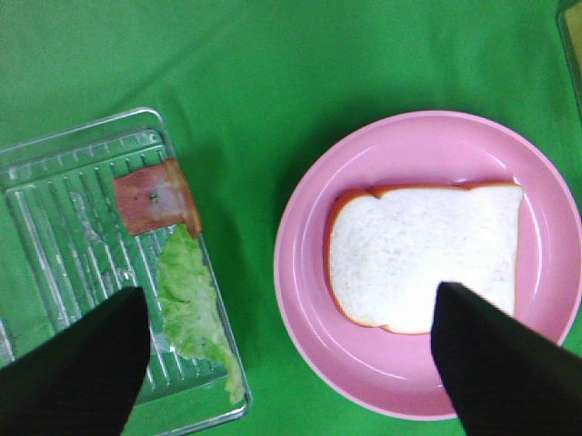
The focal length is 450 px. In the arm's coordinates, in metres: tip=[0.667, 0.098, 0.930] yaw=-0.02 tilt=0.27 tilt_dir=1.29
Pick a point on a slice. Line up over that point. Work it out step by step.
Slice: at (398, 241)
Spot straight below the gripper: (263, 213)
Error right in the picture ~ 0.089 m
Error up in the picture ~ -0.014 m
Picture right, in the arm's axes = (cos(yaw), sin(yaw)) = (cos(-0.02), sin(-0.02)) = (1.000, -0.020)
Picture up, in the arm's axes = (-sin(yaw), cos(yaw)) = (0.020, 1.000)
Move = error right * picture right + error up * picture up = 0.089 * (1.000, -0.020) + (-0.014) * (0.020, 1.000) = (0.089, -0.016) m
Target = tip + move = (0.667, 0.098) + (0.089, -0.016) = (0.756, 0.082) m
Length of the move = sqrt(0.089**2 + (-0.016)**2) = 0.090 m
Lined up to begin with (within 0.02 m)? 0.090 >= 0.02, so no
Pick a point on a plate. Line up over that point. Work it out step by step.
Plate: at (385, 370)
Spot straight below the gripper: (263, 213)
Error right in the picture ~ 0.087 m
Error up in the picture ~ -0.109 m
Picture right, in the arm's axes = (cos(yaw), sin(yaw)) = (cos(-0.02), sin(-0.02)) = (1.000, -0.020)
Picture up, in the arm's axes = (-sin(yaw), cos(yaw)) = (0.020, 1.000)
Move = error right * picture right + error up * picture up = 0.087 * (1.000, -0.020) + (-0.109) * (0.020, 1.000) = (0.085, -0.111) m
Target = tip + move = (0.667, 0.098) + (0.085, -0.111) = (0.752, -0.013) m
Length of the move = sqrt(0.085**2 + (-0.111)**2) = 0.140 m
Lined up to begin with (within 0.02 m)? 0.140 >= 0.02, so no
